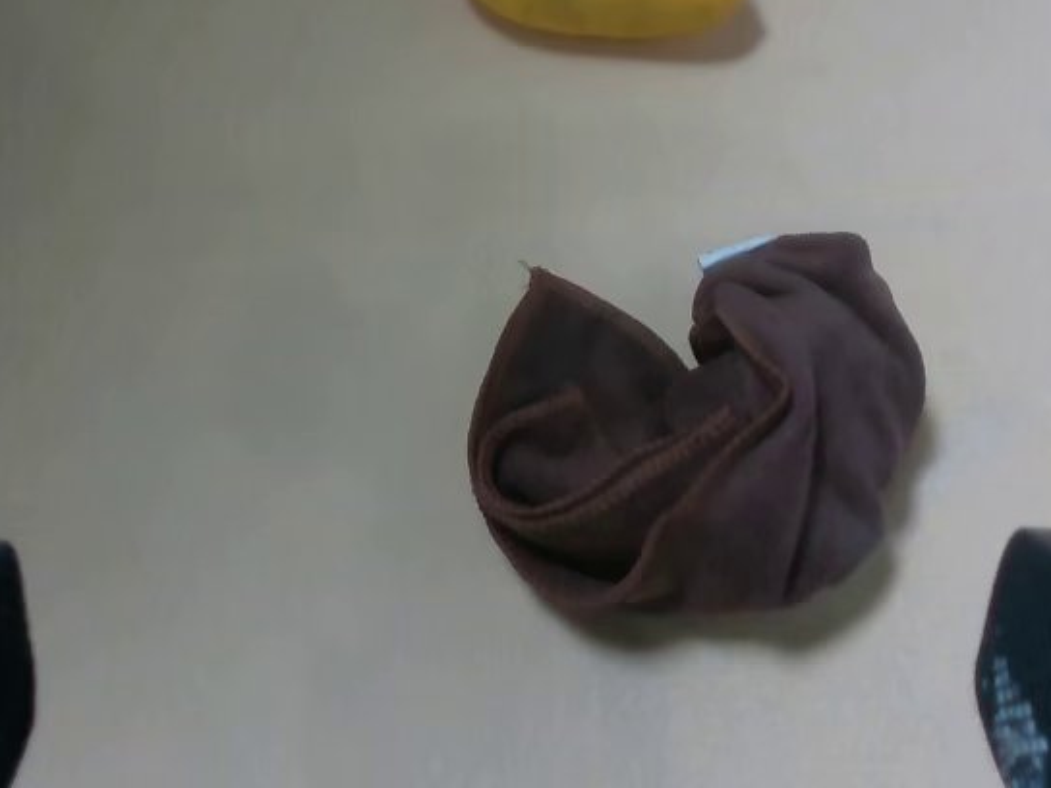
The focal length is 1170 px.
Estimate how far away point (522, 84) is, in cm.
47.2
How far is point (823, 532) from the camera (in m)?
0.33
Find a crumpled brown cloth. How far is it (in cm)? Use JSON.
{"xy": [706, 431], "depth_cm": 32.5}
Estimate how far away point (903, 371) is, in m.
0.36
